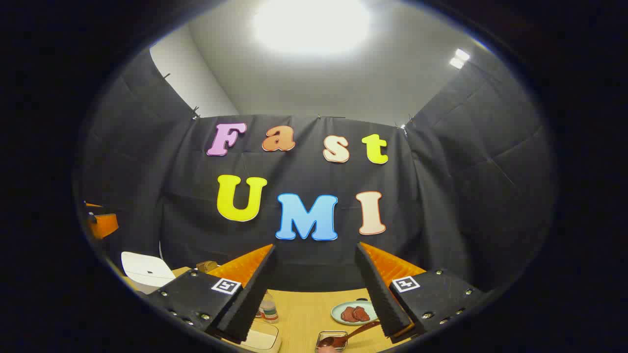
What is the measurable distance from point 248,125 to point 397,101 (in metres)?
2.27

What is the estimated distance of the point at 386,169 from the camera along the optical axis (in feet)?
3.38

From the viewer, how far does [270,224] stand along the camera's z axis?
0.87m

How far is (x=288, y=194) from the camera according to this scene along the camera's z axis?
942 millimetres

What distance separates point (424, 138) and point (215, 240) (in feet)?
5.43

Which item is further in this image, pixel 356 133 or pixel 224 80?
pixel 224 80

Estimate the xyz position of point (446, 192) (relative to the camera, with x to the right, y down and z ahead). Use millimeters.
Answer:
(750, 93, 661)

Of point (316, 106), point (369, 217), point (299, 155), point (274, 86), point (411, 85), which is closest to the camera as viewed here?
point (369, 217)

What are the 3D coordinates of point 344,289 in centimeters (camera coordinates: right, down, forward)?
(17.4, 72.8, 69.3)

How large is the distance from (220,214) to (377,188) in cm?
102.6

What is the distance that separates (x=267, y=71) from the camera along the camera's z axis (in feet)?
5.68

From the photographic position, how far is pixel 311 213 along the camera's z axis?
0.90m

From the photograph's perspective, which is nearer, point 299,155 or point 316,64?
point 299,155

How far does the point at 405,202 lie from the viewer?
2.919 ft

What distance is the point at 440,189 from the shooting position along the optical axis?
716mm

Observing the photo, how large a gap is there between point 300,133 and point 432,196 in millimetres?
1019

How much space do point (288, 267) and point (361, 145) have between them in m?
1.05

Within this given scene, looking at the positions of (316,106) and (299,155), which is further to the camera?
(316,106)

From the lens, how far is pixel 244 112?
2675 mm

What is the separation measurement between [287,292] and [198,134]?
1.46 m

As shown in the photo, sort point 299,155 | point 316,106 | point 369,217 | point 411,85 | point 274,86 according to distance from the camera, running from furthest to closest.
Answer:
point 316,106 > point 274,86 > point 411,85 > point 299,155 > point 369,217

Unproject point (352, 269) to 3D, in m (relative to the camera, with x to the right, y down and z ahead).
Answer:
(0.216, 0.589, 0.749)

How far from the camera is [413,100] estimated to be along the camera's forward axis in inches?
74.16
